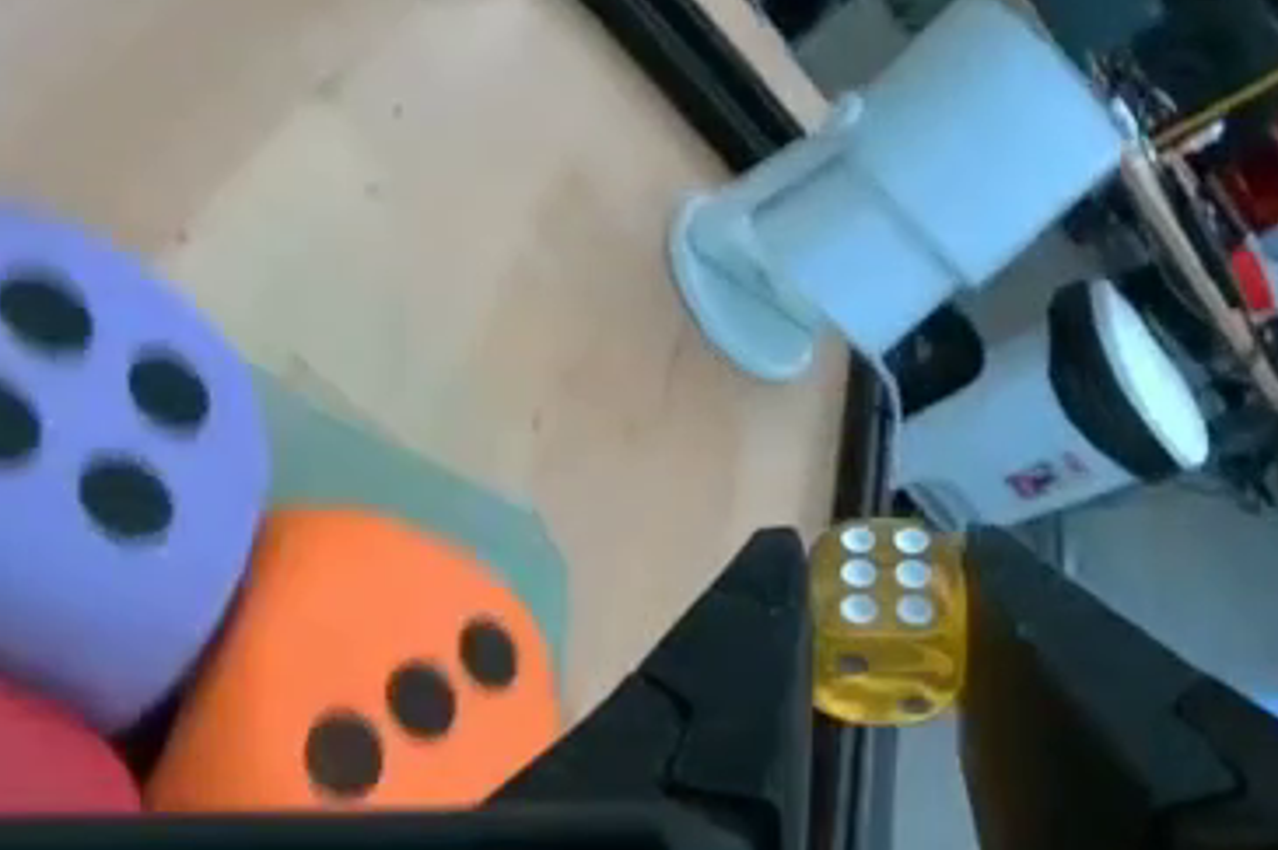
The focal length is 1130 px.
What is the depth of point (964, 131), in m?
0.470
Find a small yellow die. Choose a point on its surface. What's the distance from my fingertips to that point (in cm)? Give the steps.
Where the fingertips would meet: at (872, 580), depth ≈ 10.9 cm
Small yellow die: at (884, 620), depth ≈ 9.7 cm
Ahead = object depth − fingertip depth = 9.7 − 10.9 = -1.2 cm
Right of the fingertips ≈ 0.0 cm
Down from the fingertips ≈ 0.2 cm
Total distance = √(ahead² + right² + down²) = √((-1.2)² + 0.0² + 0.2²) = 1.2 cm
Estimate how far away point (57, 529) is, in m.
0.182
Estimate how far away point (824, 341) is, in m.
0.636
